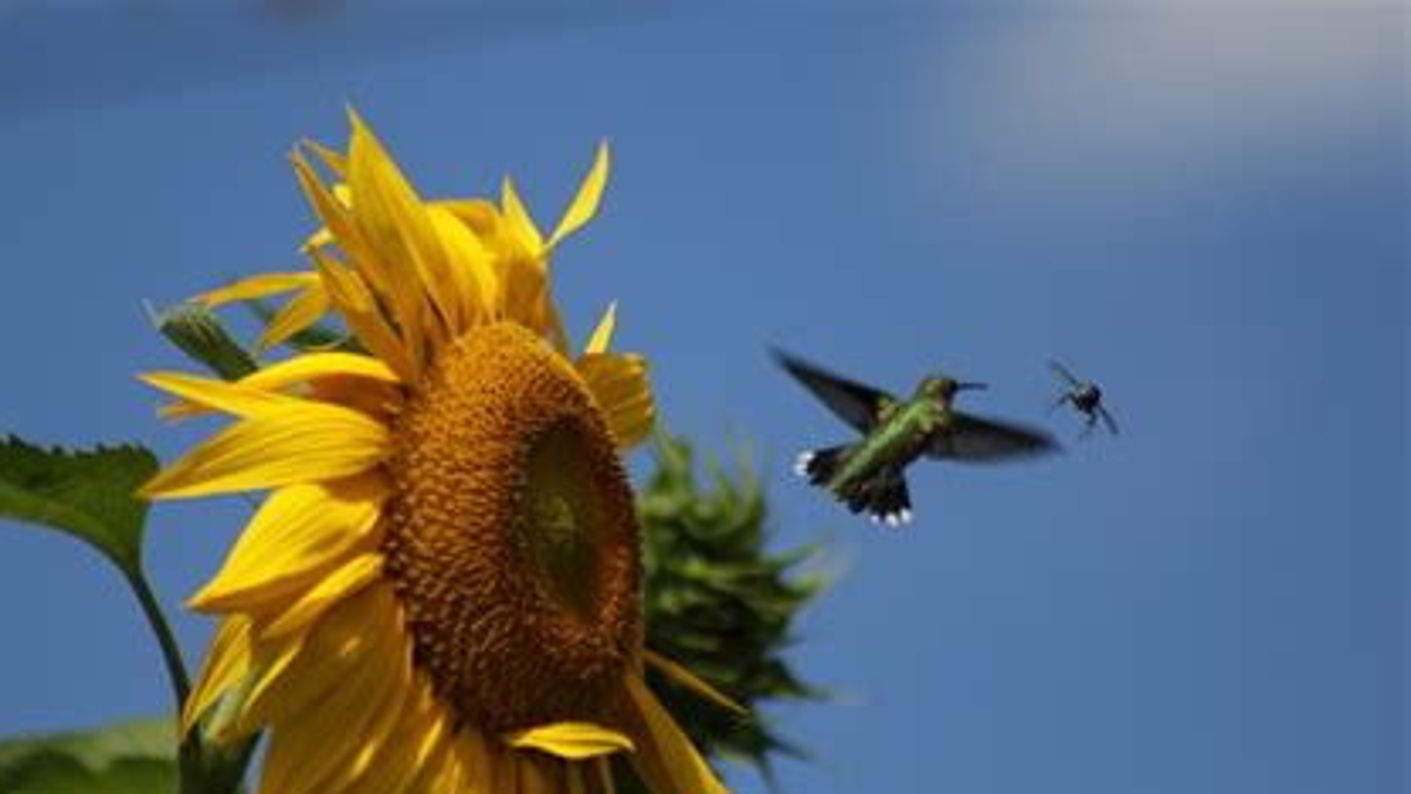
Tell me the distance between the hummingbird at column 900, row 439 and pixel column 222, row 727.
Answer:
0.29m
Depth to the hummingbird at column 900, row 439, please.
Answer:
1.35m
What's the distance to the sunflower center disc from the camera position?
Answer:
1.31m
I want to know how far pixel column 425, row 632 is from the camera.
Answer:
1.27m
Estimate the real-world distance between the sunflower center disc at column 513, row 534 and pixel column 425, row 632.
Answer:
0.06m
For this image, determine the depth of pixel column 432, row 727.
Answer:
1.26m
